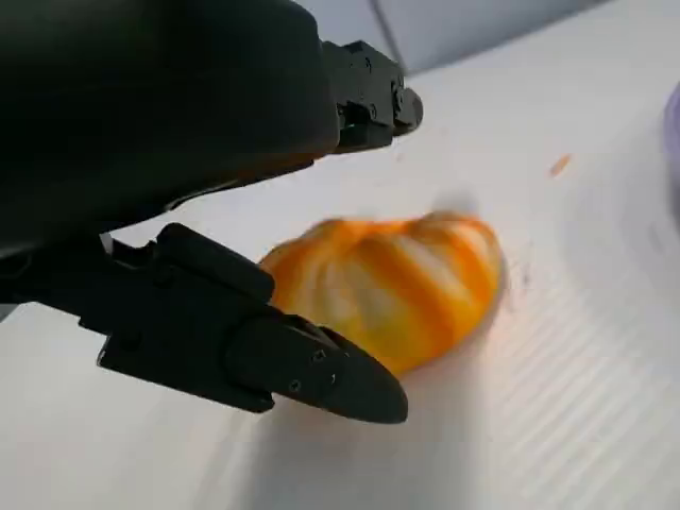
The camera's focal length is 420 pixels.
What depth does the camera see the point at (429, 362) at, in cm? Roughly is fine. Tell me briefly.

15 cm.

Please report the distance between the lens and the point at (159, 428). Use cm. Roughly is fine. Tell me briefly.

The camera is 20 cm from the point at (159, 428).

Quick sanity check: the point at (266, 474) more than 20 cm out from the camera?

Nope.

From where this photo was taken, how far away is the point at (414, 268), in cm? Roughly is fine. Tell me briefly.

Maybe 14 cm.

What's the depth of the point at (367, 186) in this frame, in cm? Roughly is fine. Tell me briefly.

Approximately 29 cm.

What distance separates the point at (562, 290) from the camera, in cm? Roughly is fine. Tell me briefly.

The point at (562, 290) sits about 15 cm away.

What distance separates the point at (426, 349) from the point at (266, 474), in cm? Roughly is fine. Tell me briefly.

It's about 7 cm.

